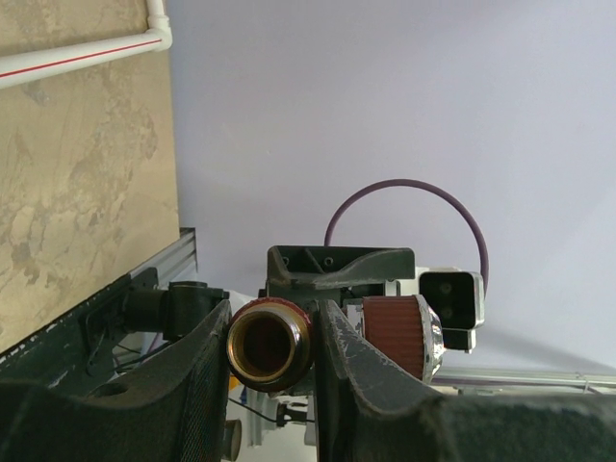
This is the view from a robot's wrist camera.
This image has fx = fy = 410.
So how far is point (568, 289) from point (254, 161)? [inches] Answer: 26.9 in
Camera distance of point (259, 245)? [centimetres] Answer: 86.9 cm
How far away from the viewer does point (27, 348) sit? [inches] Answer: 16.4 in
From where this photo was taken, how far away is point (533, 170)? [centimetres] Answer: 78.8 cm
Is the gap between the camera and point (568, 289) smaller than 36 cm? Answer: No
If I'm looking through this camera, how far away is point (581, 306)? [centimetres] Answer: 84.2 cm
